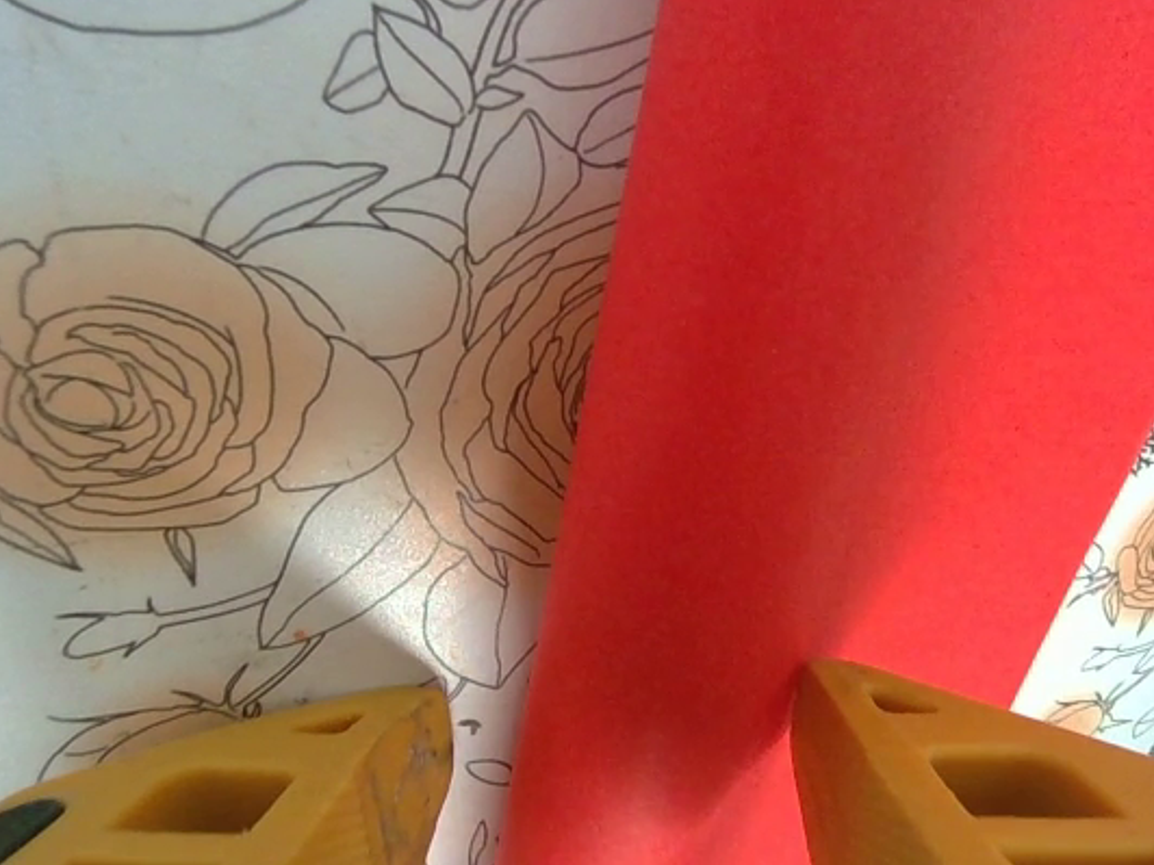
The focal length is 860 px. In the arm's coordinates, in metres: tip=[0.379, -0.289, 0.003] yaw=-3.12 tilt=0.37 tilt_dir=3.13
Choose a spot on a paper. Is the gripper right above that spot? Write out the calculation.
Paper: at (267, 144)
Going straight down, the gripper lands at: (606, 706)
Gap right in the image ≈ -0.024 m
Gap up in the image ≈ 0.062 m
Image right, in the arm's axes = (cos(yaw), sin(yaw)) = (cos(-3.12), sin(-3.12)) = (-1.000, -0.022)
Image up, in the arm's axes = (-sin(yaw), cos(yaw)) = (0.022, -1.000)
Move = gap right · image right + gap up · image up = -0.024 · (-1.000, -0.022) + 0.062 · (0.022, -1.000) = (0.025, -0.061) m
Target = tip + move = (0.379, -0.289) + (0.025, -0.061) = (0.404, -0.350) m
Length of the move = √(0.025² + (-0.061)²) = 0.066 m
Lined up (within 0.02 m)? 0.066 ≥ 0.02, so no
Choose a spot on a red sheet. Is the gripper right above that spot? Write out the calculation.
Red sheet: at (968, 128)
Going straight down, the gripper lands at: (606, 706)
Gap right in the image ≈ 0.034 m
Gap up in the image ≈ 0.059 m
Image right, in the arm's axes = (cos(yaw), sin(yaw)) = (cos(-3.12), sin(-3.12)) = (-1.000, -0.022)
Image up, in the arm's axes = (-sin(yaw), cos(yaw)) = (0.022, -1.000)
Move = gap right · image right + gap up · image up = 0.034 · (-1.000, -0.022) + 0.059 · (0.022, -1.000) = (-0.033, -0.060) m
Target = tip + move = (0.379, -0.289) + (-0.033, -0.060) = (0.346, -0.349) m
Length of the move = √((-0.033)² + (-0.060)²) = 0.068 m
Lined up (within 0.02 m)? 0.068 ≥ 0.02, so no
